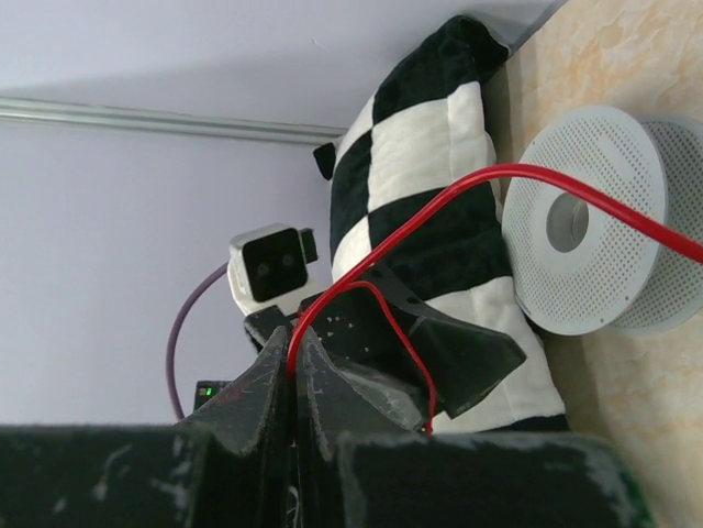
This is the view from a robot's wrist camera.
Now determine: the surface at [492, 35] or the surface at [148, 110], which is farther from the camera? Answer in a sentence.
The surface at [148, 110] is further.
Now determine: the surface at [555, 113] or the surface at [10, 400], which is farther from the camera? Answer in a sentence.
The surface at [10, 400] is further.
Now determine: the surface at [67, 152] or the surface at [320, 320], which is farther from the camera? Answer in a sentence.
The surface at [67, 152] is further.
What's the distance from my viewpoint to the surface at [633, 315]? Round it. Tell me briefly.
Close to 45 centimeters.
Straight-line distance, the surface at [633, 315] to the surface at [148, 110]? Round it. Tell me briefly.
Around 81 centimeters.
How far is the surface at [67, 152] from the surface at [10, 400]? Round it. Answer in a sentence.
They're about 44 centimeters apart.
